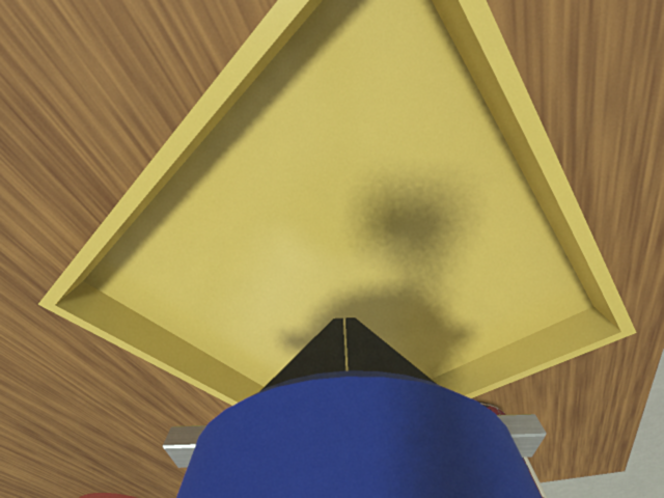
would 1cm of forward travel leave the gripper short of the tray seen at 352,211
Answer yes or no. yes
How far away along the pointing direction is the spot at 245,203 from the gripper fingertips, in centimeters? Approx. 2.9cm.
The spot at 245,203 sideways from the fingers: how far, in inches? 1.7in to the left to line up with the spot at 245,203.
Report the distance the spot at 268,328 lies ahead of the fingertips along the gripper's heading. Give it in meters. Roughly 0.030m ahead of the tips.
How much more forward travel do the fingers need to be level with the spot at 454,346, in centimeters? Approximately 2.9cm.
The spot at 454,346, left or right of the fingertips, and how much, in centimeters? It comes to 7.0cm to the right.
